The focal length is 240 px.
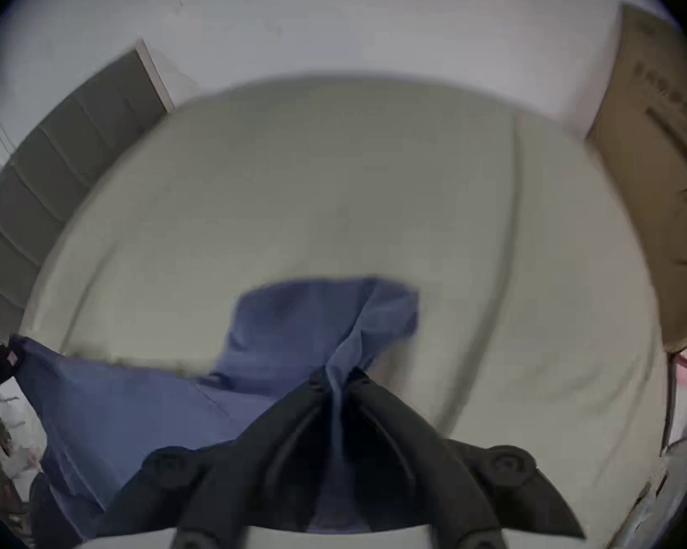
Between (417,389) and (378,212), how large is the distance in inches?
6.91

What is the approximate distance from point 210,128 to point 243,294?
479 mm

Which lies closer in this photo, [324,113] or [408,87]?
[324,113]

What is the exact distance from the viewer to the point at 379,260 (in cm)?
21.7

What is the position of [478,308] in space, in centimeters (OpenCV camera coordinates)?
(12.0, 3.0, 18.7)

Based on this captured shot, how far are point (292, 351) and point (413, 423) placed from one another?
121 mm

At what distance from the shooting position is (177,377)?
0.167m

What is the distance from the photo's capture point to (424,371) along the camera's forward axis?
0.549 ft

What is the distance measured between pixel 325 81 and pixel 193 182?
1.562ft

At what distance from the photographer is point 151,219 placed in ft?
0.940

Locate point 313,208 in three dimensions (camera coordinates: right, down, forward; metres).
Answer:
(-0.034, -0.074, 0.255)

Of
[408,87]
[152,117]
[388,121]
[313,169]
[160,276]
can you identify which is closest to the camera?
[160,276]

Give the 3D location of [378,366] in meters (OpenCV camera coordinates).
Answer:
(0.026, 0.069, 0.169)

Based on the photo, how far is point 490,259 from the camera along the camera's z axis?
208 millimetres

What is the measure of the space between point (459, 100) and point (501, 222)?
39.9 centimetres

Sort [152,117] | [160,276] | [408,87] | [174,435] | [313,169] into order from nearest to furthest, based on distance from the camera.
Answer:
[174,435], [160,276], [313,169], [408,87], [152,117]

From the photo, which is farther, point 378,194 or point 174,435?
point 378,194

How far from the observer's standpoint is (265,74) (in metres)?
0.548

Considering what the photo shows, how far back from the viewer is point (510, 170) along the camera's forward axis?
276 mm

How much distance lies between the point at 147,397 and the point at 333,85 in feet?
2.311

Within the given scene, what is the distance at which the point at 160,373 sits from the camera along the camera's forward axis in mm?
167

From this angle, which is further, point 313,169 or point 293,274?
point 313,169

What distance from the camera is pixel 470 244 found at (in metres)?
0.218
